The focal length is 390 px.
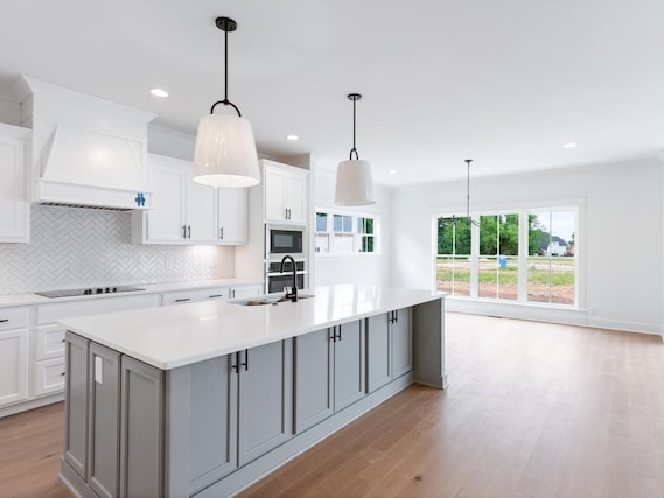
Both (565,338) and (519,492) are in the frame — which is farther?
(565,338)

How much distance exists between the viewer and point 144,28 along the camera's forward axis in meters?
2.39

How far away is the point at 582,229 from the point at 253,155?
597 centimetres

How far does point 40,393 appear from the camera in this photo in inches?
127

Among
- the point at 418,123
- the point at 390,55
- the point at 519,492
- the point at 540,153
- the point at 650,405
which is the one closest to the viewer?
the point at 519,492

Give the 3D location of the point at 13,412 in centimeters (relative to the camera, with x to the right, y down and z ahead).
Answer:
(-250, 129, 315)

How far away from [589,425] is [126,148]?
4.54 meters

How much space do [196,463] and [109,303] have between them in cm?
217

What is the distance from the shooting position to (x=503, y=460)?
93.9 inches

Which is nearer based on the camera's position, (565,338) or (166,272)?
(166,272)

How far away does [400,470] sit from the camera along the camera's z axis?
2.30 meters

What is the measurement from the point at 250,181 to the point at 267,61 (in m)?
0.99

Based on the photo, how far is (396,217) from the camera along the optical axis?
331 inches

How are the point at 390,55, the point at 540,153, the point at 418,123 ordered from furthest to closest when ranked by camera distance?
the point at 540,153 > the point at 418,123 > the point at 390,55

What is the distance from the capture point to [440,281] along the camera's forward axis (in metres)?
7.91

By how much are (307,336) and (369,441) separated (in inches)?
33.7

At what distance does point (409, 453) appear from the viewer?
98.0 inches

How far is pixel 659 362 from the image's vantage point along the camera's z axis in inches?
168

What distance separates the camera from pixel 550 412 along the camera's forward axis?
3.05 meters

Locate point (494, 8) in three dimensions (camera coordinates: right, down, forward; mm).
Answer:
(900, -1332, 2114)

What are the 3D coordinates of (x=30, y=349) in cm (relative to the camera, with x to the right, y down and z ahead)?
(-237, 79, 315)

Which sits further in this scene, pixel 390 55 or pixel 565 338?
pixel 565 338

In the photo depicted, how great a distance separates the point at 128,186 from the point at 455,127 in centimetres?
338
